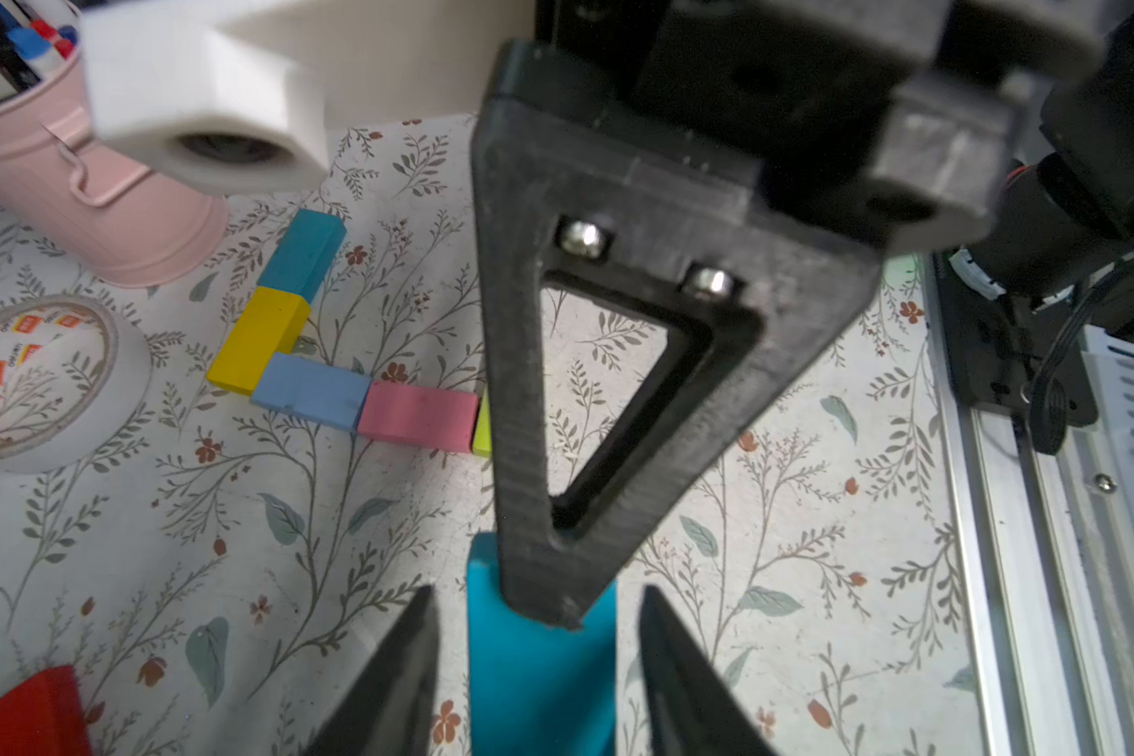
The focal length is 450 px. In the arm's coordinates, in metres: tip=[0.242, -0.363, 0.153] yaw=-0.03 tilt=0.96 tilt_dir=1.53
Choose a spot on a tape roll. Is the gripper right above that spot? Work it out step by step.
Tape roll: at (35, 385)
Going straight down, the gripper lands at: (536, 608)
Error right in the image ≈ -0.294 m
Error up in the image ≈ 0.111 m
Image right, in the arm's axes = (cos(yaw), sin(yaw)) = (cos(-0.03), sin(-0.03)) = (1.000, -0.030)
Image up, in the arm's axes = (-sin(yaw), cos(yaw)) = (0.030, 1.000)
Move = error right × image right + error up × image up = -0.294 × (1.000, -0.030) + 0.111 × (0.030, 1.000) = (-0.291, 0.120) m
Target = tip + move = (0.242, -0.363) + (-0.291, 0.120) = (-0.049, -0.243) m
Distance to move = √((-0.291)² + 0.120²) = 0.315 m
Lined up (within 0.02 m)? 0.315 ≥ 0.02, so no
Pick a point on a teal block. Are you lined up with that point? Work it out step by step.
Teal block: at (539, 684)
Going straight down, the gripper lands at: (536, 608)
Error right in the image ≈ 0.000 m
Error up in the image ≈ -0.012 m
Image right, in the arm's axes = (cos(yaw), sin(yaw)) = (cos(-0.03), sin(-0.03)) = (1.000, -0.030)
Image up, in the arm's axes = (-sin(yaw), cos(yaw)) = (0.030, 1.000)
Move = error right × image right + error up × image up = 0.000 × (1.000, -0.030) + (-0.012) × (0.030, 1.000) = (0.000, -0.012) m
Target = tip + move = (0.242, -0.363) + (0.000, -0.012) = (0.242, -0.375) m
Distance to move = √(0.000² + (-0.012)²) = 0.012 m
Lined up (within 0.02 m)? 0.012 < 0.02, so yes
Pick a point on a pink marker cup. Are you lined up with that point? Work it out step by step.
Pink marker cup: at (69, 184)
Going straight down, the gripper lands at: (536, 608)
Error right in the image ≈ -0.230 m
Error up in the image ≈ 0.176 m
Image right, in the arm's axes = (cos(yaw), sin(yaw)) = (cos(-0.03), sin(-0.03)) = (1.000, -0.030)
Image up, in the arm's axes = (-sin(yaw), cos(yaw)) = (0.030, 1.000)
Move = error right × image right + error up × image up = -0.230 × (1.000, -0.030) + 0.176 × (0.030, 1.000) = (-0.225, 0.183) m
Target = tip + move = (0.242, -0.363) + (-0.225, 0.183) = (0.017, -0.180) m
Distance to move = √((-0.225)² + 0.183²) = 0.290 m
Lined up (within 0.02 m)? 0.290 ≥ 0.02, so no
